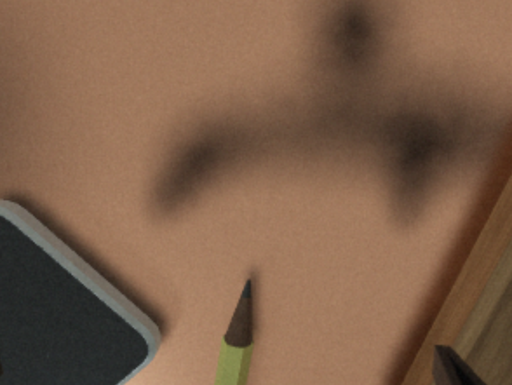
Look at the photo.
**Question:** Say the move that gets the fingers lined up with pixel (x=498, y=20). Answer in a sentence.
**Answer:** I'd say 69 mm to the right and 72 mm up.

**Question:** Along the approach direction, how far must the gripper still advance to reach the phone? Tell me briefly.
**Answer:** 47 mm along the approach axis.

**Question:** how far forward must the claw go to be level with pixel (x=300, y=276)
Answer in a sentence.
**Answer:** Pixel (x=300, y=276) is 50 mm ahead.

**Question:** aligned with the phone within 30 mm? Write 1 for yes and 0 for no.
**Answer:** 0

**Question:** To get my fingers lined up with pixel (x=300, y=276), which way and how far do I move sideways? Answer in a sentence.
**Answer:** I'd say 17 mm to the right.

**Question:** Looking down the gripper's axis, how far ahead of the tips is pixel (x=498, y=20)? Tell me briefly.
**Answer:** Close to 45 mm.

